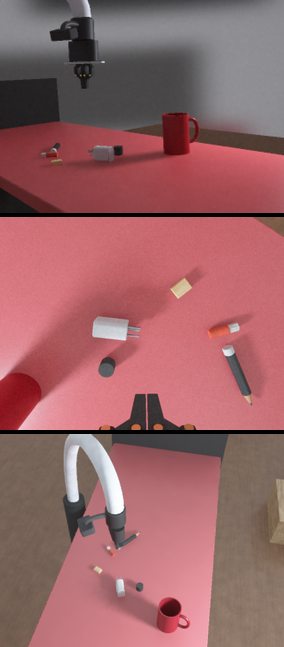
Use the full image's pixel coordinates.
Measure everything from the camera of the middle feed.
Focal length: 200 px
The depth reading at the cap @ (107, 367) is 30.2 cm.
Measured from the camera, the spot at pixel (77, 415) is 34.8 cm away.
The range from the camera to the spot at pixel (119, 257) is 28.5 cm.
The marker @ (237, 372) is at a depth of 31.8 cm.
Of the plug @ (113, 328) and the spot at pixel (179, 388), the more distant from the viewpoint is the spot at pixel (179, 388).
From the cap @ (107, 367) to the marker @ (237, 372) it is 20.8 cm.
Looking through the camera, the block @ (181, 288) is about 28.7 cm away.
